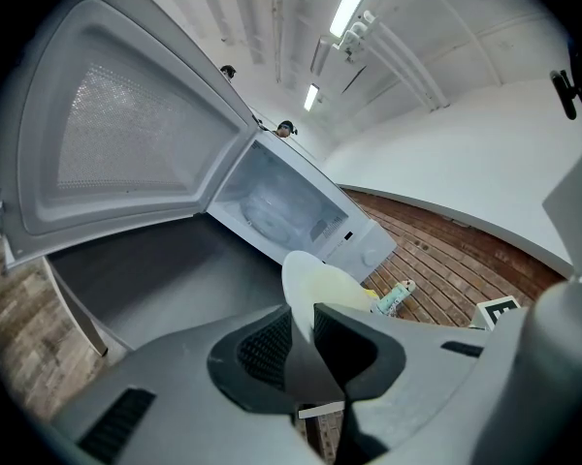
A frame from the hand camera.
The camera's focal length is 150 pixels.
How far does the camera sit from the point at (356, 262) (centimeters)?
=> 33.0 centimeters or so.
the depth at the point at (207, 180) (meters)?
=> Depth: 0.263 meters.
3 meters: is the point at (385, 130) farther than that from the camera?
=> Nope
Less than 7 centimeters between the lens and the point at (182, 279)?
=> Nope
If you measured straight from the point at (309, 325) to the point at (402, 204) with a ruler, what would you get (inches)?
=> It comes to 51.1 inches.
